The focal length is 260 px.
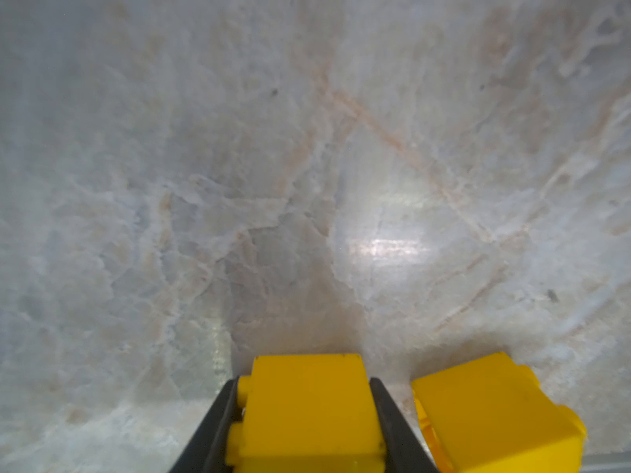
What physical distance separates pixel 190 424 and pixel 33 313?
0.066 meters

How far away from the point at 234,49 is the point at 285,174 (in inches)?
1.14

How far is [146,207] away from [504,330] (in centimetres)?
13.0

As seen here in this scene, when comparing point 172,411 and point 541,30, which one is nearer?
point 541,30

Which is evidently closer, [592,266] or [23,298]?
[23,298]

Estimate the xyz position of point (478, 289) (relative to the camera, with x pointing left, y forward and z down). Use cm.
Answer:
(-5.7, 9.6, 1.8)

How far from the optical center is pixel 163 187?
2.74 inches

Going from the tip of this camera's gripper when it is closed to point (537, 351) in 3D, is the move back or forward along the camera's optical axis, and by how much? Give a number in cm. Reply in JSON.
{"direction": "forward", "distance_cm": 1.9}

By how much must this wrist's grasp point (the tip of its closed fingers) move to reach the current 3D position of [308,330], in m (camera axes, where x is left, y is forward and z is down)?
(-0.003, 0.000, -0.022)

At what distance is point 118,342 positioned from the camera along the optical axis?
8.5 cm

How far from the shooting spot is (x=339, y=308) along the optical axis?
9.1 centimetres

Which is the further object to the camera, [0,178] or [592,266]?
[592,266]

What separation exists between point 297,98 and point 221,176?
0.027m

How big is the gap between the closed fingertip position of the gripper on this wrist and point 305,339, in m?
0.019

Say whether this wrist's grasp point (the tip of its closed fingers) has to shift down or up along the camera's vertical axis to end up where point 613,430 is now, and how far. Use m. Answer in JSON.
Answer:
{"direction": "down", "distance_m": 0.039}

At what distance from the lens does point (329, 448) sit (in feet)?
0.226

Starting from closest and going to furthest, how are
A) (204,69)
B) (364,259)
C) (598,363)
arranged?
(204,69) → (364,259) → (598,363)

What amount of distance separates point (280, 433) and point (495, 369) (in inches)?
3.31

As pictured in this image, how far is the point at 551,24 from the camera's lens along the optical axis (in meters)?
0.069

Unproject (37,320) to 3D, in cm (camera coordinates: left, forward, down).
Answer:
(8.7, 7.8, 2.5)

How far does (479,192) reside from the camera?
0.083 meters

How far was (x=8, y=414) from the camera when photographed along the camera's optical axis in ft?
0.292

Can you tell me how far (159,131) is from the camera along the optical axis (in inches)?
2.55

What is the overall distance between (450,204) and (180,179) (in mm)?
78

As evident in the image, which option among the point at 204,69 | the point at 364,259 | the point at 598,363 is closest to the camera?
the point at 204,69

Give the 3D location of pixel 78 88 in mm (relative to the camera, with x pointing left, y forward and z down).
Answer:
(55, 59, -32)

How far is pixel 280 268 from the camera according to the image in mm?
83
